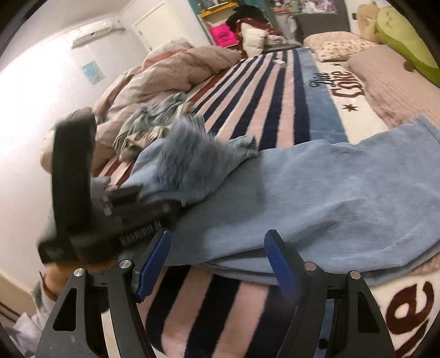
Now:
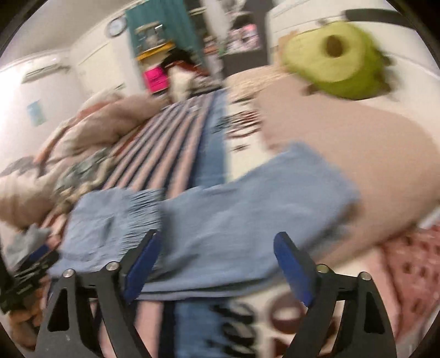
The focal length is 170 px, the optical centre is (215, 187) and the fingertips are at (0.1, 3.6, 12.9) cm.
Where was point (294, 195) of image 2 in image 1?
[429, 176]
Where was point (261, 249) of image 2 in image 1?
[404, 229]
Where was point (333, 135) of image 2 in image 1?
out of view
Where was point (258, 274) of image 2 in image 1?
[404, 261]
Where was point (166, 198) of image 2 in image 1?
[269, 148]
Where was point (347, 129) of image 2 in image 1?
out of view
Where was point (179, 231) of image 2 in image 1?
[297, 193]
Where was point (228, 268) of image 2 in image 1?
[370, 249]
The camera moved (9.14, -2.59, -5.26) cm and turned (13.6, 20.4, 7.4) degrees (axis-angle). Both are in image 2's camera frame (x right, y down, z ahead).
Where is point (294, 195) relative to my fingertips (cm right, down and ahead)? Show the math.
Match in image 1: (429, 176)
Lens distortion: too large to triangulate
Depth by eye ≈ 19.4 cm
Right of the camera ≈ 9.9 cm
Down from the camera ≈ 1.0 cm
Offset = (right, down, depth) - fingertips = (9.9, 1.0, 19.4) - (0.1, 3.6, 12.9) = (9.8, -2.6, 6.5) cm
Between the fingers? no
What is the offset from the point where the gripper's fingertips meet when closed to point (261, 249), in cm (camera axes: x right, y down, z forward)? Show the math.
Match in image 1: (404, 229)
Lens distortion: too large to triangulate
Depth by eye ≈ 17.9 cm
Right of the camera ≈ 5.2 cm
Down from the camera ≈ 7.0 cm
Offset = (right, down, depth) - fingertips = (5.2, 7.0, 17.9) - (0.1, 3.6, 12.9) = (5.1, 3.4, 5.0) cm
Between the fingers? no
